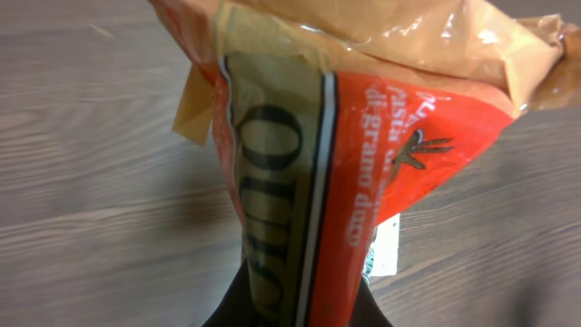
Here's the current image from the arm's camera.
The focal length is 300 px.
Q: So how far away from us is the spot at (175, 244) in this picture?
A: The depth is 0.364 metres.
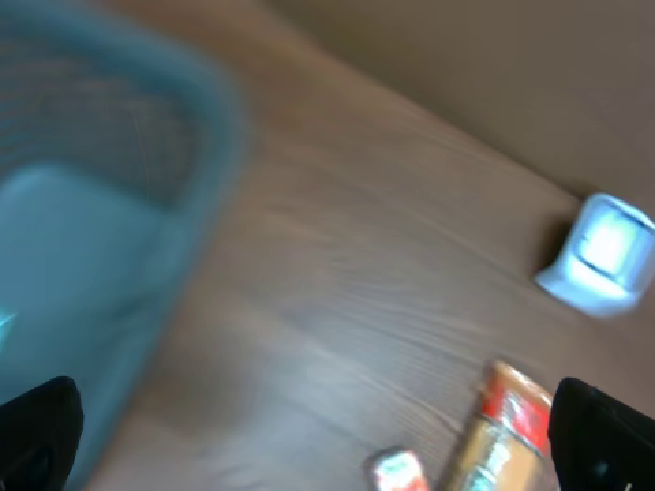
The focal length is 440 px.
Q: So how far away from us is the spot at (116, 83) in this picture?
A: The depth is 0.319 metres.
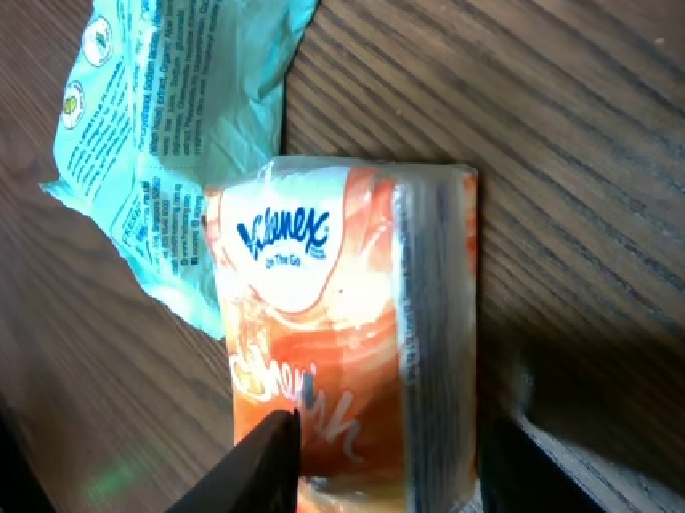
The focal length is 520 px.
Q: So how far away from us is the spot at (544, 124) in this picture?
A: The depth is 0.087 metres.
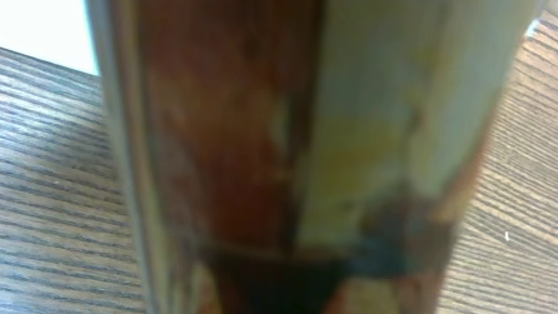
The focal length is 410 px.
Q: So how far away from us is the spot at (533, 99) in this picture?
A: The depth is 0.267 metres.
